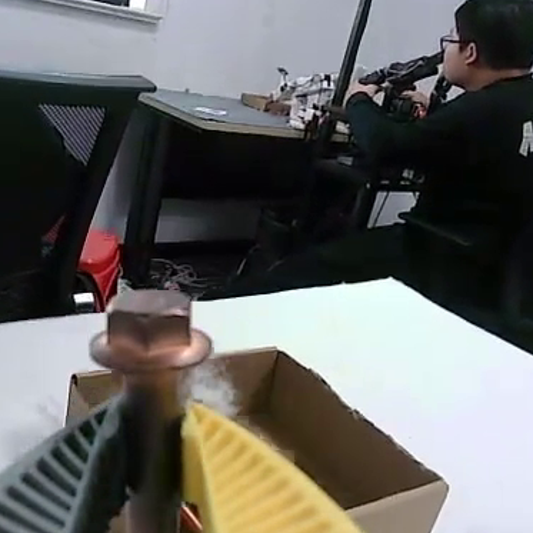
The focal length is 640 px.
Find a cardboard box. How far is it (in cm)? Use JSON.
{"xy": [317, 436], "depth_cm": 38.6}
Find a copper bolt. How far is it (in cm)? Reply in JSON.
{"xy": [149, 343], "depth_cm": 10.9}
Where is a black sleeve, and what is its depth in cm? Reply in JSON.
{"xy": [447, 122], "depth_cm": 145.6}
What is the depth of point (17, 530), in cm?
8.5
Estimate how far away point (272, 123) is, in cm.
205.6
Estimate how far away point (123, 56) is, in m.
2.17
